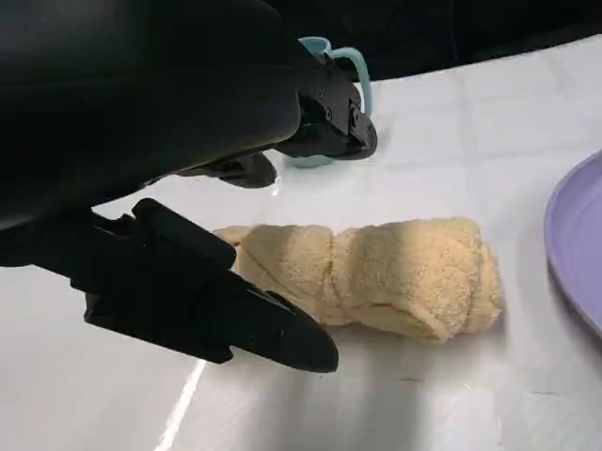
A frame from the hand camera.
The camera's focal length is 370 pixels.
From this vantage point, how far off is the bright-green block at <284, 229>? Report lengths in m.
Can't see any bright-green block
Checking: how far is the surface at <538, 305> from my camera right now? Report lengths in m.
0.196 m
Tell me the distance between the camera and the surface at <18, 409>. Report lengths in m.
0.263 m
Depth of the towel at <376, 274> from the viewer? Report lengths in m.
0.180 m
